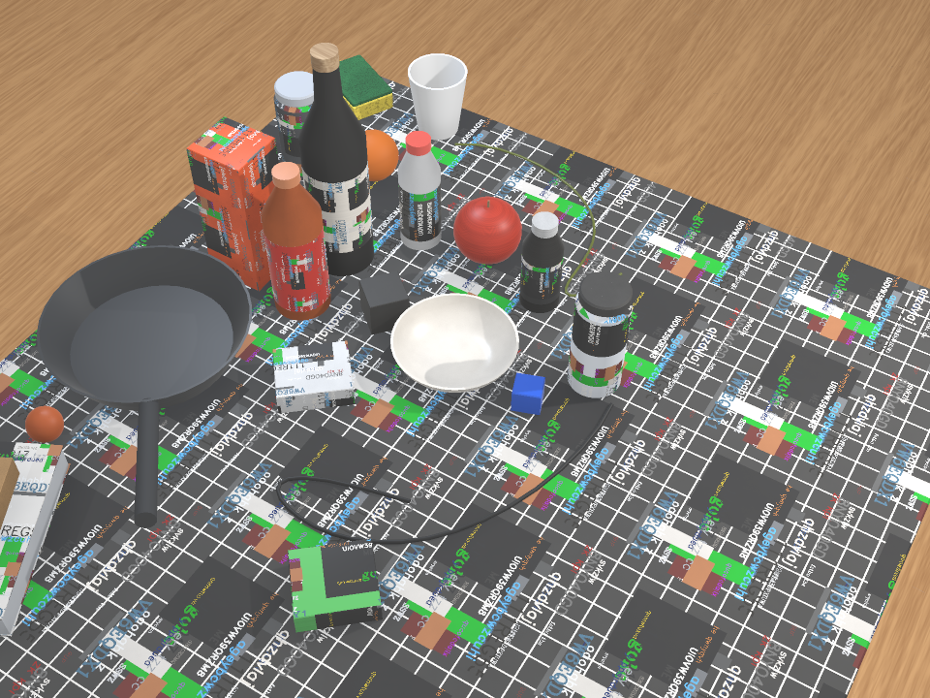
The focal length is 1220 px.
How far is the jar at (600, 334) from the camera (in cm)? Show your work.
Real span ≈ 5.8 cm
Endpoints: (572, 330), (626, 338)
Span in pixels = √((626 - 572)² + (338 - 330)²) = 55 px
Depth = focal length · real span / span in pixels = 1220 · 5.8 / 55 = 128.7 cm
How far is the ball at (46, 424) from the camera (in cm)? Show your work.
Real span ≈ 3.8 cm
Endpoints: (25, 424), (63, 424)
Span in pixels = 63 - 25 = 38 px
Depth = focal length · real span / span in pixels = 1220 · 3.8 / 38 = 122.0 cm
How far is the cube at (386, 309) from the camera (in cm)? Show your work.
Real span ≈ 6.3 cm
Endpoints: (378, 276), (391, 328)
Span in pixels = √((391 - 378)² + (328 - 276)²) = 54 px
Depth = focal length · real span / span in pixels = 1220 · 6.3 / 54 = 142.3 cm
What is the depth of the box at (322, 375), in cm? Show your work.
Real span ≈ 8.4 cm
Endpoints: (275, 381), (351, 372)
Span in pixels = √((351 - 275)² + (381 - 372)²) = 77 px
Depth = focal length · real span / span in pixels = 1220 · 8.4 / 77 = 133.1 cm
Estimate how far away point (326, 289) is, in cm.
143.8
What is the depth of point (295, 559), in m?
1.201
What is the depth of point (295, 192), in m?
1.325
